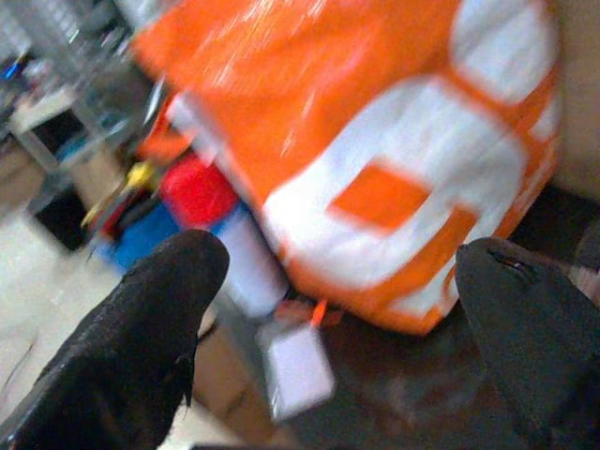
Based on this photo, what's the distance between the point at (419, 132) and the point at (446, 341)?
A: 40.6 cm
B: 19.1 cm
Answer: B: 19.1 cm
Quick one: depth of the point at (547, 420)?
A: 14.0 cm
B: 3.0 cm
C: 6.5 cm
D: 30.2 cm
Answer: C: 6.5 cm
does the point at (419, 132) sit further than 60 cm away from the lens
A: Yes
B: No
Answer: B: No
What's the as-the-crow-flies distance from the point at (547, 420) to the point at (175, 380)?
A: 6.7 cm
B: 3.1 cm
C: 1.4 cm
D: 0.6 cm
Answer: A: 6.7 cm
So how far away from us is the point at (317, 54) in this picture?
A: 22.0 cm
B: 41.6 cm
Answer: A: 22.0 cm
